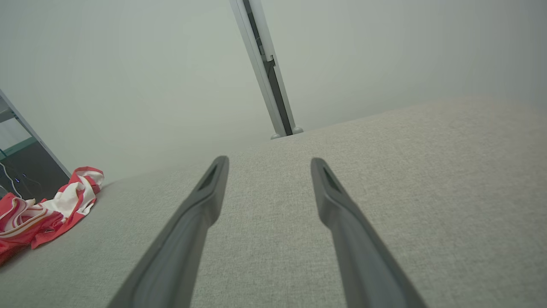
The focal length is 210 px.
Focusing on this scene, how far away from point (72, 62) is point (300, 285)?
1.003 metres

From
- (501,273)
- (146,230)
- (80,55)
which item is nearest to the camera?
(501,273)

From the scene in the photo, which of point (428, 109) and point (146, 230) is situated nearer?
point (146, 230)

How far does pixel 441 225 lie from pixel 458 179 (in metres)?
0.068

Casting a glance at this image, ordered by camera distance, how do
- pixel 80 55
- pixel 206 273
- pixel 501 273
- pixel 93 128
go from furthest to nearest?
pixel 93 128 → pixel 80 55 → pixel 206 273 → pixel 501 273

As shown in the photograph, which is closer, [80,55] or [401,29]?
[401,29]

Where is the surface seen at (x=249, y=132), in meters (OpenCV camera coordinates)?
(-0.091, -0.137, 0.776)

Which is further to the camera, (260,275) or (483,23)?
(483,23)

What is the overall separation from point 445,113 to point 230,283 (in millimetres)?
394

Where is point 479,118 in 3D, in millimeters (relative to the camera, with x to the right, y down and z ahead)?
(294, -73, 290)

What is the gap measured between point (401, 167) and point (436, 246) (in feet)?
0.366

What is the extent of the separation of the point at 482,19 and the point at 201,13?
78.0 cm

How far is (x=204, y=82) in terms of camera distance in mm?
695

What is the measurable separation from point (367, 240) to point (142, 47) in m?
0.845

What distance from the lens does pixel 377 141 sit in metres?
0.319

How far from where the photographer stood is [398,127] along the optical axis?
1.102ft

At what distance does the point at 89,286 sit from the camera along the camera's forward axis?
0.251m

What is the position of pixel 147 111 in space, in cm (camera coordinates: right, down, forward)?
(-46.9, -21.2, 76.6)

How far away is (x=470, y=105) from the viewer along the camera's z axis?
32.5cm

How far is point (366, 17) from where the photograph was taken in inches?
22.33

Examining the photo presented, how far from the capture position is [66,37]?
650 mm

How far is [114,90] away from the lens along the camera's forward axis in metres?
0.732

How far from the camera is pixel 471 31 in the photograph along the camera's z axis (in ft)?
1.812
